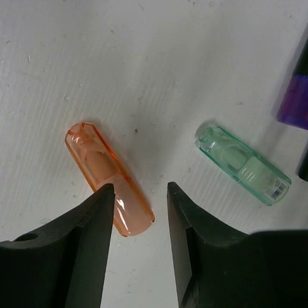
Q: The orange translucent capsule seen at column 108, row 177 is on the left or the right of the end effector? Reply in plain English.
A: To center on the orange translucent capsule seen at column 108, row 177, the arm must translate left.
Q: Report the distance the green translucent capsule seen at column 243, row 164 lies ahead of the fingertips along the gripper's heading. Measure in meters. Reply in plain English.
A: Moving straight along its axis, the tool tip reaches the level of the green translucent capsule seen at column 243, row 164 after 0.025 m.
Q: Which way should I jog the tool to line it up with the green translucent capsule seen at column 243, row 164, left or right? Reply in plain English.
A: In this image, the green translucent capsule seen at column 243, row 164 sits on the gripper's right.
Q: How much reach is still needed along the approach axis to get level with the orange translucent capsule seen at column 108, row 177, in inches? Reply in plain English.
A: The along-axis distance from the fingertips to the orange translucent capsule seen at column 108, row 177 works out to 0.3 in.
